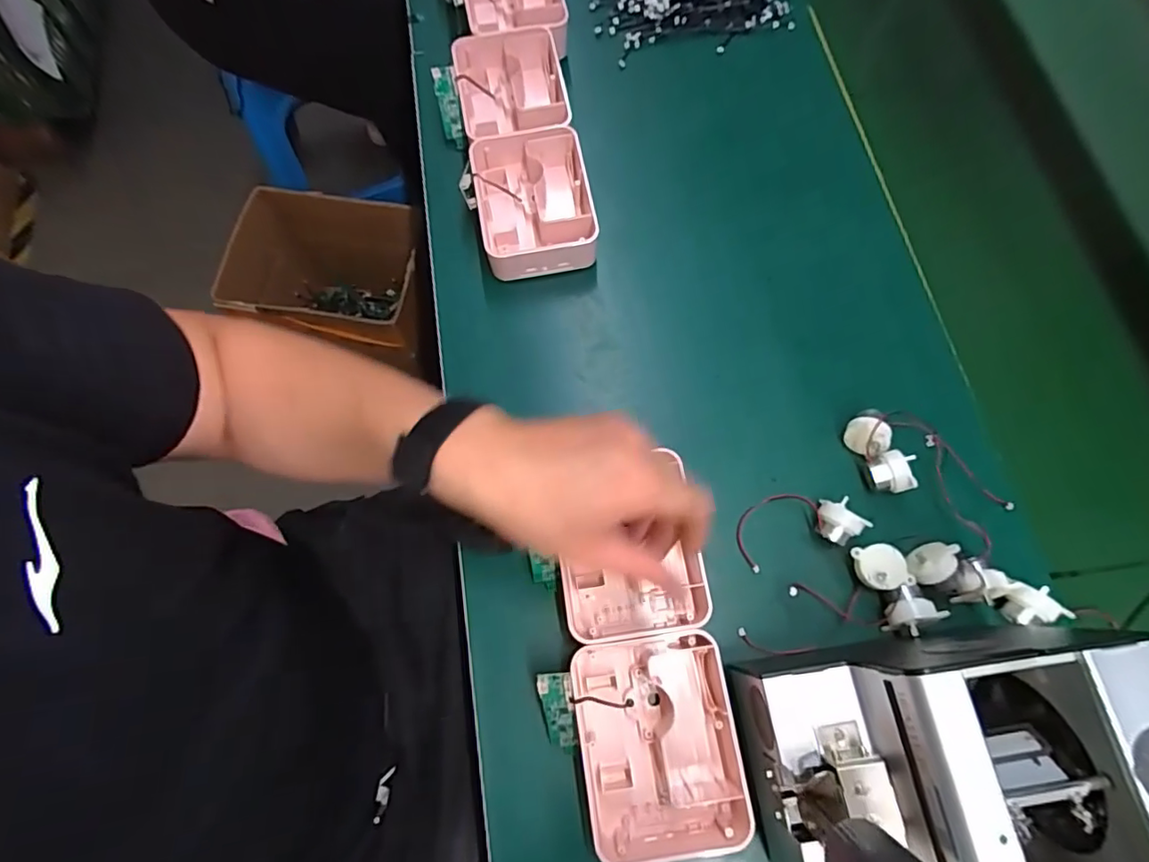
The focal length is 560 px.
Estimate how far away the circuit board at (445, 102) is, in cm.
54.7
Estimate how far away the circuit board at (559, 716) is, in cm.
37.5
